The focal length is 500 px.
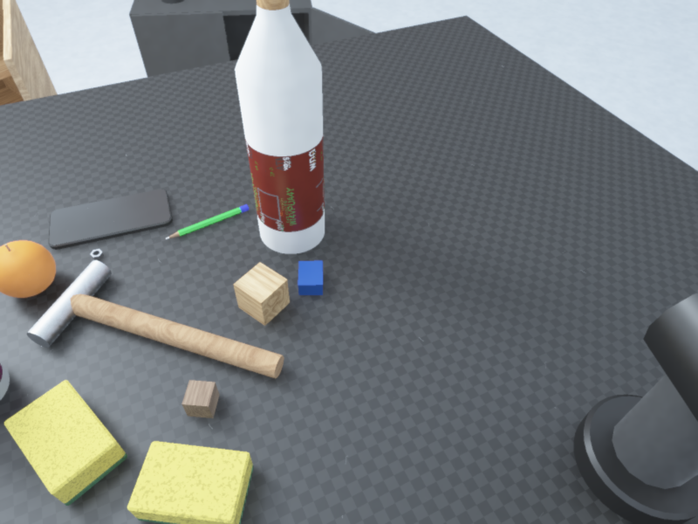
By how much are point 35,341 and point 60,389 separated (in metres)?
0.102

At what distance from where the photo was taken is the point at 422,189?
752mm

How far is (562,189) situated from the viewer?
759 mm

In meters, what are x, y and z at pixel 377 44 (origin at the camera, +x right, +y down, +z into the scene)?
(0.060, -0.462, 1.070)

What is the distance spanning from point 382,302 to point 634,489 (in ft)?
1.009

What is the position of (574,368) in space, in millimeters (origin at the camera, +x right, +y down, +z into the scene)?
(248, 118, 554)

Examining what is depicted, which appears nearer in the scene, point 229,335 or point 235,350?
point 235,350

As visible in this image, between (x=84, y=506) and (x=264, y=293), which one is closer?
(x=84, y=506)

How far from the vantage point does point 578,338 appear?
1.906 ft

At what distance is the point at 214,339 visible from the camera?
54.0 centimetres

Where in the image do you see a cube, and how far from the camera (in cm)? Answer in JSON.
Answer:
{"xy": [201, 399], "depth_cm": 49.2}

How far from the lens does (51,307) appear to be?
56.2cm

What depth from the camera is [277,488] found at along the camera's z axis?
463 millimetres

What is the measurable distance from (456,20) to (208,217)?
31.68 inches

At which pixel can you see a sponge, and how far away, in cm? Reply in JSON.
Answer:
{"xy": [65, 443], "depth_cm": 45.2}

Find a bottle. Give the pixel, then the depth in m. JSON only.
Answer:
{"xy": [283, 128], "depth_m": 0.519}

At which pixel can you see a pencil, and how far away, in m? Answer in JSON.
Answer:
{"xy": [209, 222], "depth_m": 0.687}

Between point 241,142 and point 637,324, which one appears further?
point 241,142

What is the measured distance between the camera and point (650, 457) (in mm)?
417

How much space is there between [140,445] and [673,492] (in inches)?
19.11

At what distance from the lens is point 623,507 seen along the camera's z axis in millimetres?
439
